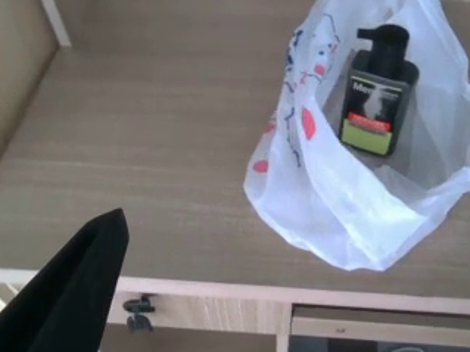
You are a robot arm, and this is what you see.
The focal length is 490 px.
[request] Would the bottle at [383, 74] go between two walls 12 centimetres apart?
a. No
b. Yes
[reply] b
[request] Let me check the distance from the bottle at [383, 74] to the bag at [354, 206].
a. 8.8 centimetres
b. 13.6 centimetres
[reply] b
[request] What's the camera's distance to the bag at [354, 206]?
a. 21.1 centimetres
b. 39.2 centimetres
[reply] b
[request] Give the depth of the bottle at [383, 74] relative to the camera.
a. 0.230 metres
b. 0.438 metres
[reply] b
